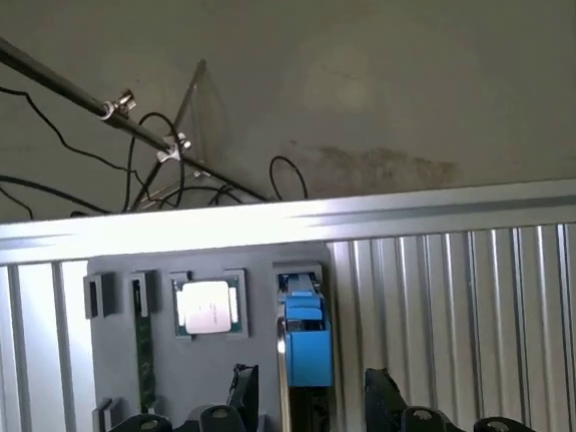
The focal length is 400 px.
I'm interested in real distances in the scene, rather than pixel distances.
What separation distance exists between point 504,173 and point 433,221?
1.012 metres

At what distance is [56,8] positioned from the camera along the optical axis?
4.017 ft

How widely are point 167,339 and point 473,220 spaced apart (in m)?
0.282

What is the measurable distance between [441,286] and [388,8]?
1.135 meters

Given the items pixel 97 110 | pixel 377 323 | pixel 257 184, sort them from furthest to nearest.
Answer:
pixel 257 184 → pixel 97 110 → pixel 377 323

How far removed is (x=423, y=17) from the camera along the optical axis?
1223mm

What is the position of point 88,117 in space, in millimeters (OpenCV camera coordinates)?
(-614, -302, 1205)

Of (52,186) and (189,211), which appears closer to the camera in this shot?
(189,211)

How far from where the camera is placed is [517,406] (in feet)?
1.112

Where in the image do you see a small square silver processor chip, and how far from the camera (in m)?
(203, 309), 0.318 m

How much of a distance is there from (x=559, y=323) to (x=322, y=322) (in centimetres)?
26.9

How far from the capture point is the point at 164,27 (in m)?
1.215

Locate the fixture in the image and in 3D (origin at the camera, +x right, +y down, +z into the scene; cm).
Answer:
(114,372), at (-14.9, 13.4, 32.9)

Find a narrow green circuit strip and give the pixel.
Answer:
(144, 346)

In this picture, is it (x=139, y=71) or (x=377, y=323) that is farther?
(x=139, y=71)

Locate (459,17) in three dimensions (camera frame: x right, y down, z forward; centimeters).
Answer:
(52.2, -60.5, 122.4)

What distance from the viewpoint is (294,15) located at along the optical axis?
47.95 inches

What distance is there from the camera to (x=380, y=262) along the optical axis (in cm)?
34.2

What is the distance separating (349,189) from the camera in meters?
1.194

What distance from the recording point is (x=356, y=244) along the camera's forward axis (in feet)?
1.119
